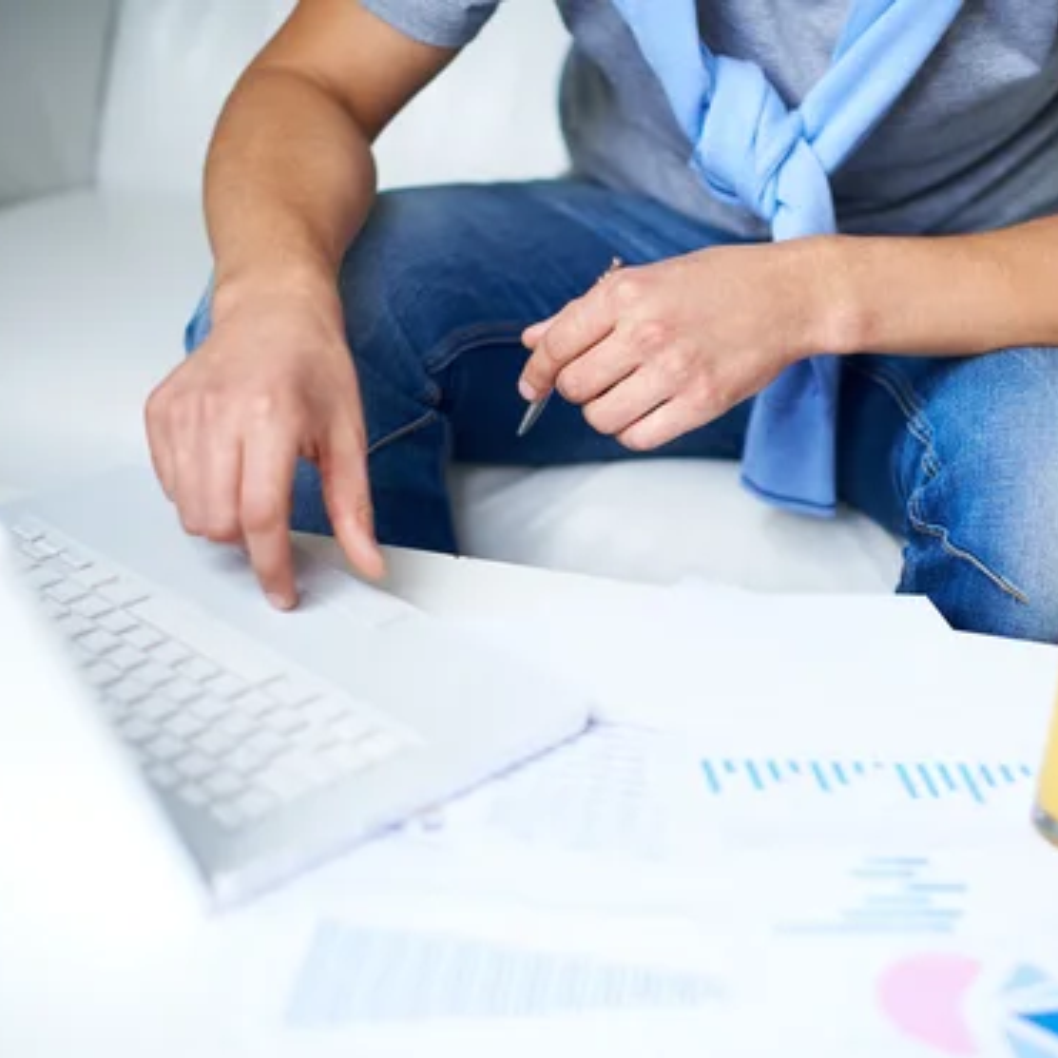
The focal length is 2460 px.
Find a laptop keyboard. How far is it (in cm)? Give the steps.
Position in the image: (201, 691)
Endpoints: (12, 531), (335, 782)
Span in the image = sqrt((335 - 12)^2 + (782 - 531)^2) = 409 px
Physical span ≈ 17.8 cm
Distance = focal length * physical span / span in the image = 2460 * 17.8 / 409 = 107.1 cm
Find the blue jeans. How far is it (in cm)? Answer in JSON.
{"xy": [899, 420], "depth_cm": 149.2}
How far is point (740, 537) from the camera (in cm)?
150.9
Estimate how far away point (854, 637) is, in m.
1.201
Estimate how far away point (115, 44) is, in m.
2.042
